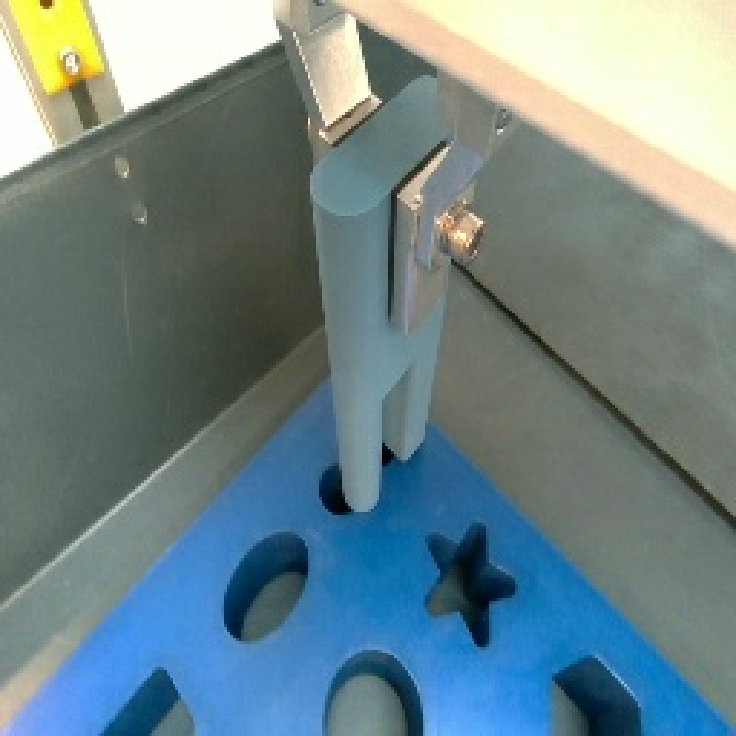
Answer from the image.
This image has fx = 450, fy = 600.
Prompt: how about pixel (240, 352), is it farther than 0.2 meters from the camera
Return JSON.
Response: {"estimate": true}

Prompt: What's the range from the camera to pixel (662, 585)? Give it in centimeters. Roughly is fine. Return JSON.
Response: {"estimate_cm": 27}

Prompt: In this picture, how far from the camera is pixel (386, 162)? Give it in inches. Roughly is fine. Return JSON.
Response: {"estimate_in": 5}

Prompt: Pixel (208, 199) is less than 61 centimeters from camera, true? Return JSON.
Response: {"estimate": true}

